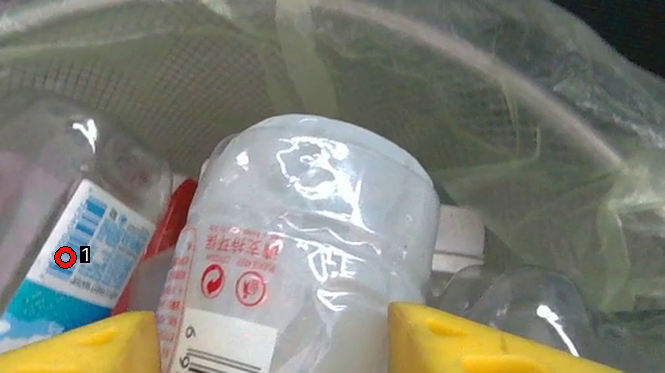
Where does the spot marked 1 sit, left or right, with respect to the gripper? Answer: Left.
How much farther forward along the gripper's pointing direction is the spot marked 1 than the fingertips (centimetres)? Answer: Around 4.0 centimeters.
